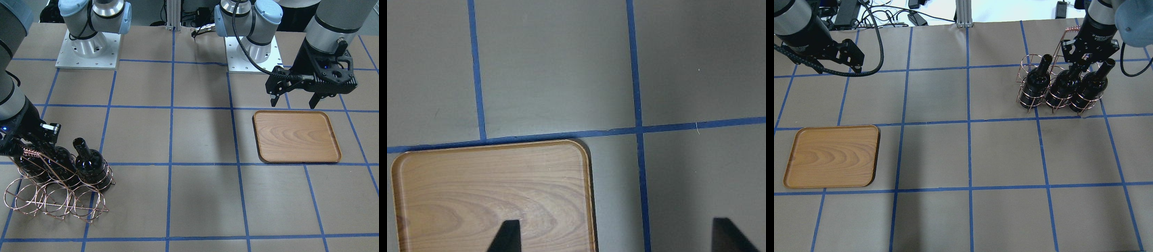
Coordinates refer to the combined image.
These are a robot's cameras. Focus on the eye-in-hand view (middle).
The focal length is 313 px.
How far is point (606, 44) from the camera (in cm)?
48.0
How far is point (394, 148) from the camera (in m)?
0.50
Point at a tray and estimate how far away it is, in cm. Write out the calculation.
Pixel: (472, 207)
Edge pixels: (395, 221), (594, 206)
Size in the image = sqrt((594 - 395)^2 + (221 - 206)^2) = 200 px
Real size: about 31.8 cm
Distance = focal length * real size / size in the image = 313 * 31.8 / 200 = 49.8 cm
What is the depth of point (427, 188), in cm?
49.6
